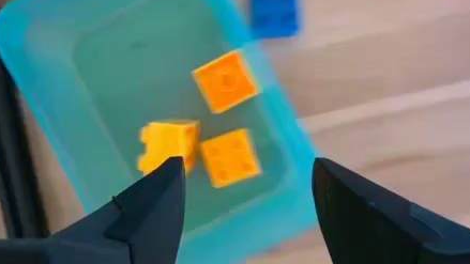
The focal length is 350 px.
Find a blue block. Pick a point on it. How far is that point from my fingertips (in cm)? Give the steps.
Where the fingertips would meet: at (247, 178), depth ≈ 11.0 cm
Blue block: at (274, 10), depth ≈ 22.4 cm
Forward = object depth − fingertip depth = 22.4 − 11.0 = 11.4 cm
Right of the fingertips ≈ 2.8 cm
Down from the fingertips ≈ -8.9 cm
Total distance = √(forward² + right² + down²) = √(11.4² + 2.8² + (-8.9)²) = 14.7 cm
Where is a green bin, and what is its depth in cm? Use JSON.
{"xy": [73, 61], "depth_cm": 25.1}
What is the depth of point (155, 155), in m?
0.196
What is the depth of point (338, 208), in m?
0.084
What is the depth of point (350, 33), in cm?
24.1
